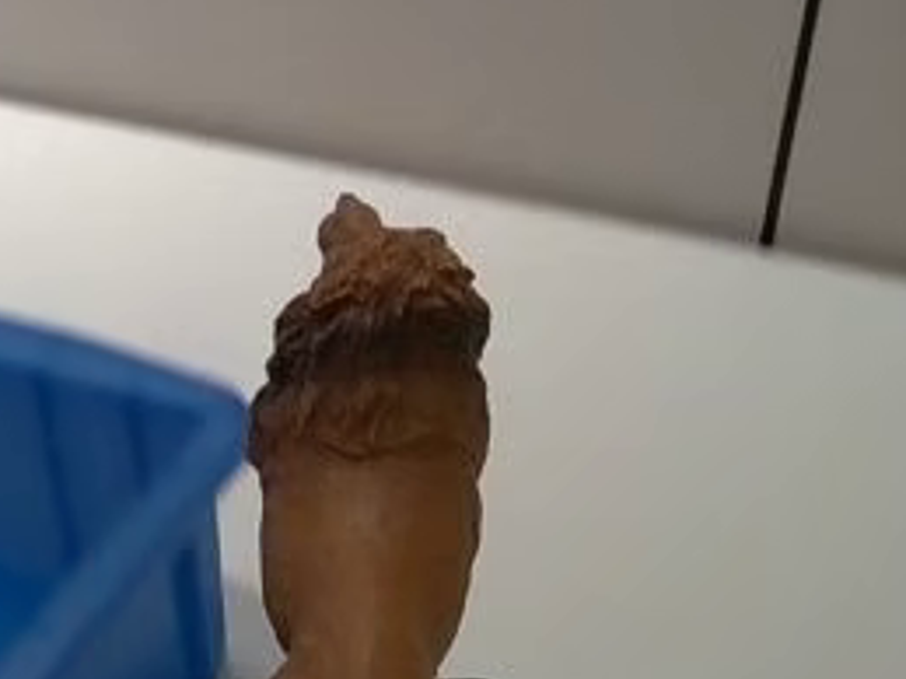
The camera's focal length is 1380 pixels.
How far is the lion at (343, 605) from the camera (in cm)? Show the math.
Actual size ≈ 2.4 cm
Edge pixels: (264, 605), (463, 605)
Size in pixels = 463 − 264 = 199 px
Depth = focal length × actual size ÷ size in pixels = 1380 × 2.4 ÷ 199 = 16.6 cm
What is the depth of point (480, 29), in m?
0.463
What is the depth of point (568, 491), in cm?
37.2
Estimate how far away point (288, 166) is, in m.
0.510
